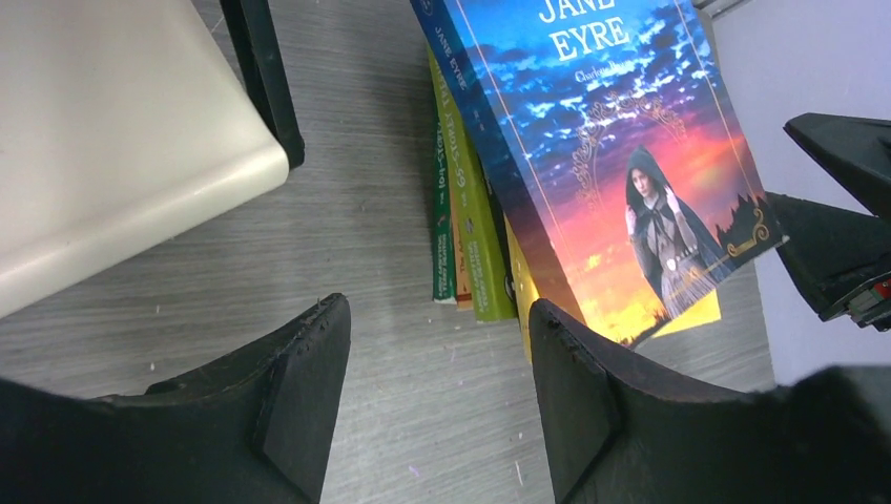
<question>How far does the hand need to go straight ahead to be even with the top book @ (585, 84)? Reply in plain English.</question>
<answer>I'd say 11.6 centimetres.</answer>
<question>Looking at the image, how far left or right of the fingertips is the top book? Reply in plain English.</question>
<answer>6.9 centimetres to the right, more or less.</answer>
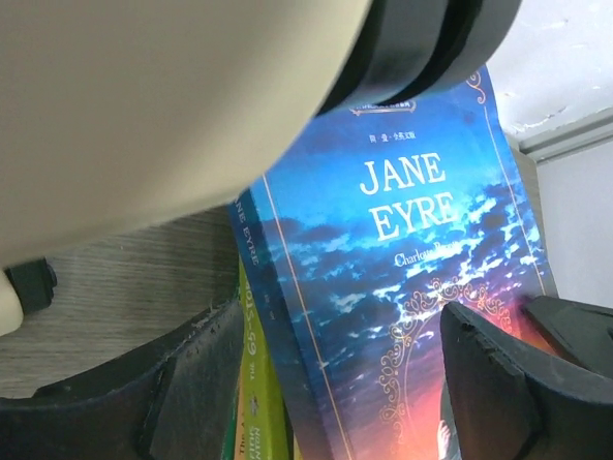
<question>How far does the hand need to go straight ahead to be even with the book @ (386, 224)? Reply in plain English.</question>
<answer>I'd say 4.0 centimetres.</answer>
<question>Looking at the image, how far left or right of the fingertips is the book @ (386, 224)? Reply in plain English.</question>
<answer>1.9 centimetres to the right, more or less.</answer>
